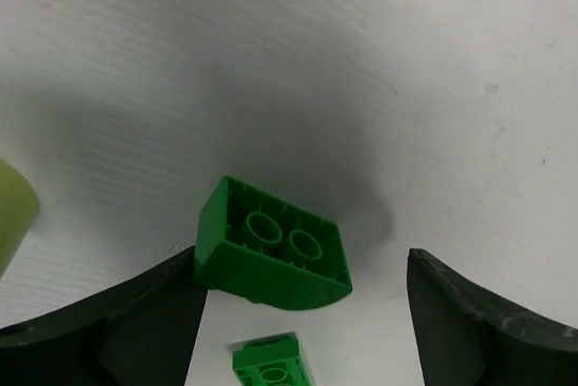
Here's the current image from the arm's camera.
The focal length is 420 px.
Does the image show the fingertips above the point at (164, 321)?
yes
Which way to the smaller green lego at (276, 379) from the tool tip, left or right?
left
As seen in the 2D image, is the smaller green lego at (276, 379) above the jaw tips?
no
